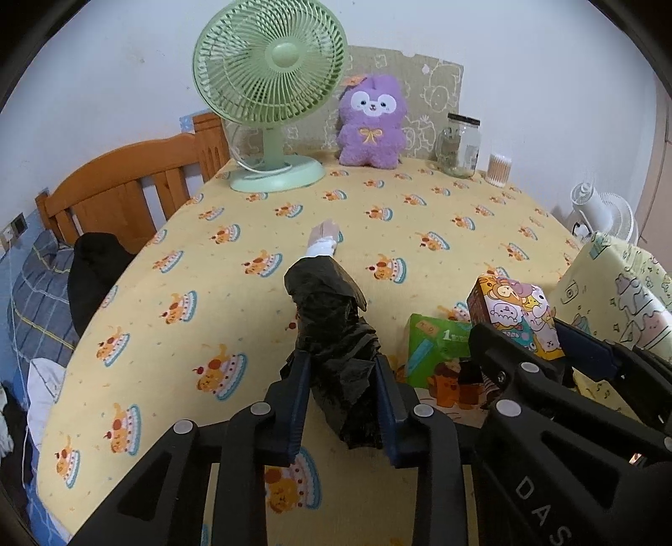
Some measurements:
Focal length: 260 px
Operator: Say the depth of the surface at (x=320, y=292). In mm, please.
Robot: The depth is 120 millimetres.
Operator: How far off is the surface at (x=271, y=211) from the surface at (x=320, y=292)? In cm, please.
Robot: Around 23.7 centimetres.
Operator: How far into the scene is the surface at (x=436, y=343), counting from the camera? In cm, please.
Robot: Around 14.3 centimetres.
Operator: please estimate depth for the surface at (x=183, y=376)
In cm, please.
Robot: The depth is 14.8 centimetres.
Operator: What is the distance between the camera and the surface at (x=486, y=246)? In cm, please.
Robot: 27.2 centimetres.
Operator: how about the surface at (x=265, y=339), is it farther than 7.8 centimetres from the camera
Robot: yes
